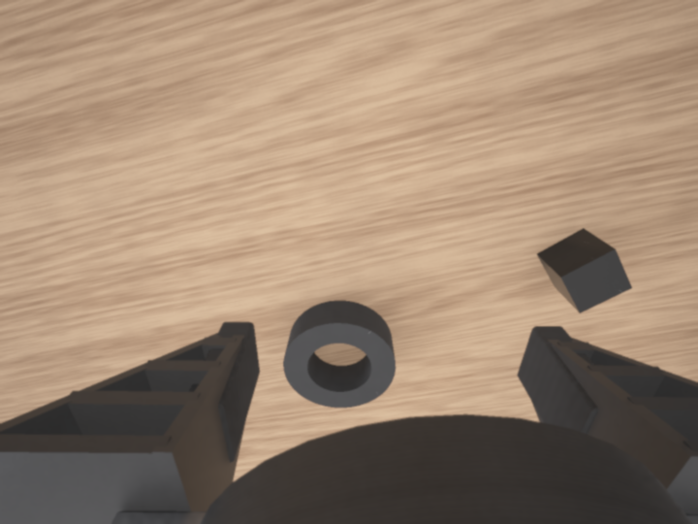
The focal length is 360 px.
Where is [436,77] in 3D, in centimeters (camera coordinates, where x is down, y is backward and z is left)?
(-6.9, -13.4, -3.3)

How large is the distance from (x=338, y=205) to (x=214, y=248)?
0.206 ft

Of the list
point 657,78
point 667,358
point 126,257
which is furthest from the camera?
point 667,358

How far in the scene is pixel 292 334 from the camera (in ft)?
0.580

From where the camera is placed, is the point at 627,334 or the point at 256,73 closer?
the point at 256,73

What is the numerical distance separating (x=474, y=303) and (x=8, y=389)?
0.275 m

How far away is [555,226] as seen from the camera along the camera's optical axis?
160 mm

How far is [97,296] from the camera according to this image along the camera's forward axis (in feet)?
0.595

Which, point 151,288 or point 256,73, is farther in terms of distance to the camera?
point 151,288

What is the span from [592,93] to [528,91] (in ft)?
0.080

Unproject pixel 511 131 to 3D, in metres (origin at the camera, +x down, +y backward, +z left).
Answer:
(-0.052, -0.142, -0.065)

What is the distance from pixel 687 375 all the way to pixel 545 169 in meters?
0.158

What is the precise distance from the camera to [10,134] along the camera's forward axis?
145mm

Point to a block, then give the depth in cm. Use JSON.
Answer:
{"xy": [585, 270], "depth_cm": 14.5}

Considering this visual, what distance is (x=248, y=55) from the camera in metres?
0.131

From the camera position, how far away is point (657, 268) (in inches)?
6.67

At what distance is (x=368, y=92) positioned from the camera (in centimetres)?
13.6

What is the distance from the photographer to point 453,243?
16.5 centimetres
